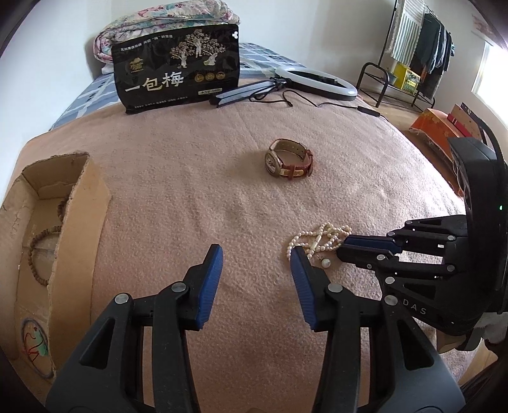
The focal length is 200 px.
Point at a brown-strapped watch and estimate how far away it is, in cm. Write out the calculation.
Location: (274, 164)
Edge pixels: (265, 154), (313, 165)
Apparent span = √((313 - 265)² + (165 - 154)²) = 49 px
Physical span ≈ 5.7 cm
Distance from the camera = focal length · physical span / apparent span = 200 · 5.7 / 49 = 23.3 cm
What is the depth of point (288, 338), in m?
0.12
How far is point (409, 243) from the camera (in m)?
0.13
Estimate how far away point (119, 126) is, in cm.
27.3
